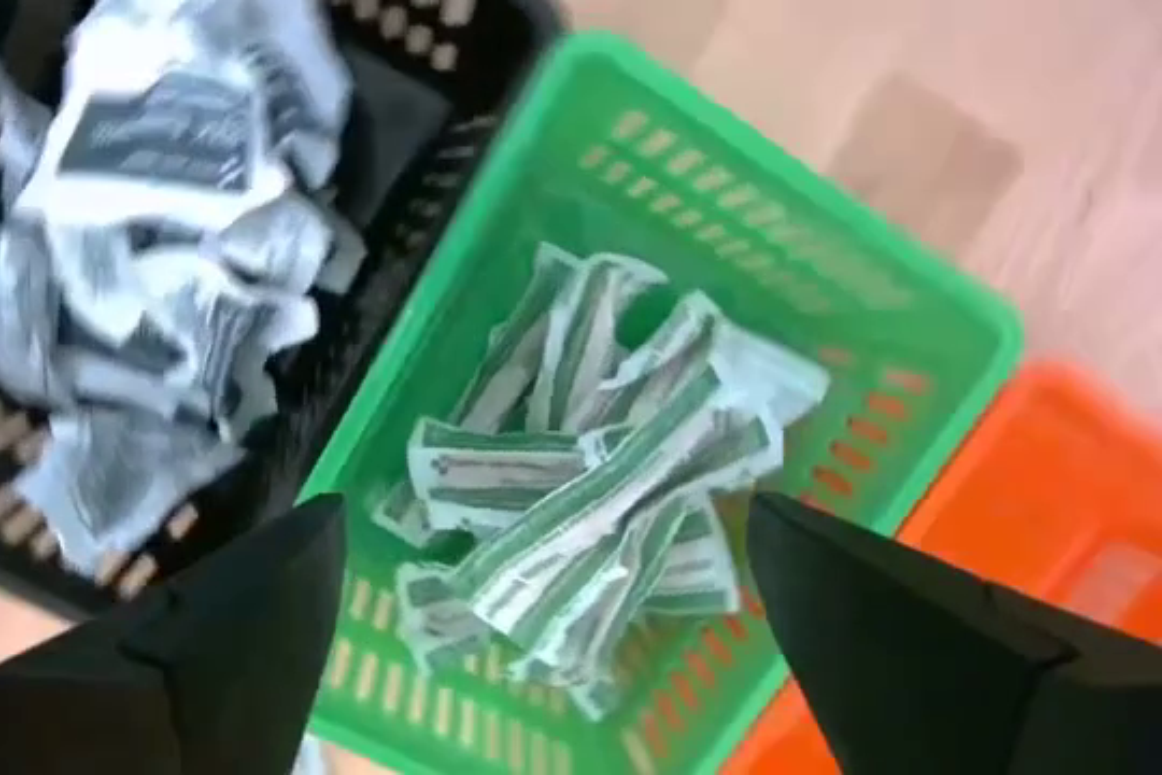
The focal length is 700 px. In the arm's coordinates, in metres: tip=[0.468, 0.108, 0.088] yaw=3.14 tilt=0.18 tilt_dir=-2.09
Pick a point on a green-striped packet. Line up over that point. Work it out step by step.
Green-striped packet: pixel (614, 278)
Where the gripper would land: (500, 425)
Gap right in the picture ~ 0.027 m
Gap up in the picture ~ 0.035 m
Picture right, in the arm's axes = (cos(yaw), sin(yaw)) = (cos(3.14), sin(3.14)) = (-1.000, 0.002)
Picture up, in the arm's axes = (-sin(yaw), cos(yaw)) = (-0.002, -1.000)
Move = gap right * picture right + gap up * picture up = 0.027 * (-1.000, 0.002) + 0.035 * (-0.002, -1.000) = (-0.027, -0.035) m
Goal = tip + move = (0.468, 0.108) + (-0.027, -0.035) = (0.441, 0.073) m
Length of the move = sqrt((-0.027)**2 + (-0.035)**2) = 0.044 m
Lined up to begin with (within 0.02 m)? 0.044 >= 0.02, so no
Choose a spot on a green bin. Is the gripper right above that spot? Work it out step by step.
Green bin: pixel (629, 171)
Where the gripper would land: (500, 425)
Gap right in the picture ~ 0.031 m
Gap up in the picture ~ 0.060 m
Picture right, in the arm's axes = (cos(yaw), sin(yaw)) = (cos(3.14), sin(3.14)) = (-1.000, 0.002)
Picture up, in the arm's axes = (-sin(yaw), cos(yaw)) = (-0.002, -1.000)
Move = gap right * picture right + gap up * picture up = 0.031 * (-1.000, 0.002) + 0.060 * (-0.002, -1.000) = (-0.031, -0.060) m
Goal = tip + move = (0.468, 0.108) + (-0.031, -0.060) = (0.437, 0.048) m
Length of the move = sqrt((-0.031)**2 + (-0.060)**2) = 0.068 m
Lined up (within 0.02 m)? 0.068 >= 0.02, so no
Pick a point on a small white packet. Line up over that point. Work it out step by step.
Small white packet: pixel (125, 461)
Where the gripper would land: (500, 425)
Gap right in the picture ~ -0.088 m
Gap up in the picture ~ -0.006 m
Picture right, in the arm's axes = (cos(yaw), sin(yaw)) = (cos(3.14), sin(3.14)) = (-1.000, 0.002)
Picture up, in the arm's axes = (-sin(yaw), cos(yaw)) = (-0.002, -1.000)
Move = gap right * picture right + gap up * picture up = -0.088 * (-1.000, 0.002) + (-0.006) * (-0.002, -1.000) = (0.088, 0.006) m
Goal = tip + move = (0.468, 0.108) + (0.088, 0.006) = (0.556, 0.114) m
Length of the move = sqrt(0.088**2 + 0.006**2) = 0.088 m
Lined up to begin with (within 0.02 m)? 0.088 >= 0.02, so no
